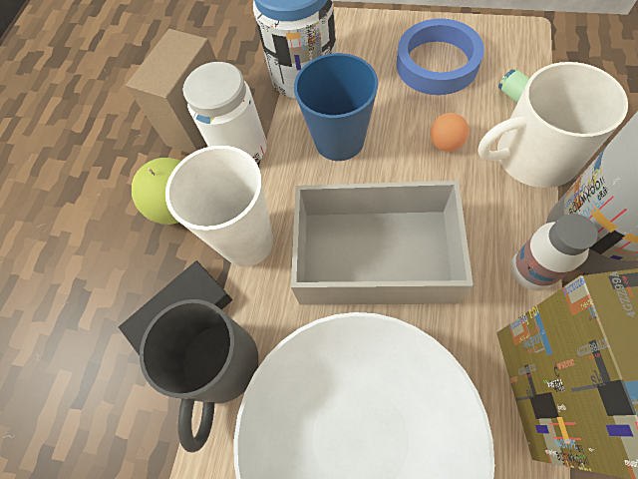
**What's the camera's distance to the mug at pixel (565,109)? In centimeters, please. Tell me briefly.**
Its depth is about 43.4 cm.

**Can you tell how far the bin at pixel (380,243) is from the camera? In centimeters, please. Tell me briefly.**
About 42.0 cm from the camera.

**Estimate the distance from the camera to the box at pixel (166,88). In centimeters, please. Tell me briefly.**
40.4 cm from the camera.

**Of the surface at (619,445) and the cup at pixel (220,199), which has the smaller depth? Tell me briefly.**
The surface at (619,445) is closer to the camera.

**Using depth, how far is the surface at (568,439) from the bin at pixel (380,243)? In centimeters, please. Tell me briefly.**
Best guess: 21.9 cm.

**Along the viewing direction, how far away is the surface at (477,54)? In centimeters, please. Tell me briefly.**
Roughly 48.2 cm.

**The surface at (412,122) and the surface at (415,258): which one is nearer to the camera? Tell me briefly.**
The surface at (415,258) is closer.

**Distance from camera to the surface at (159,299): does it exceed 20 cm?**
Yep.

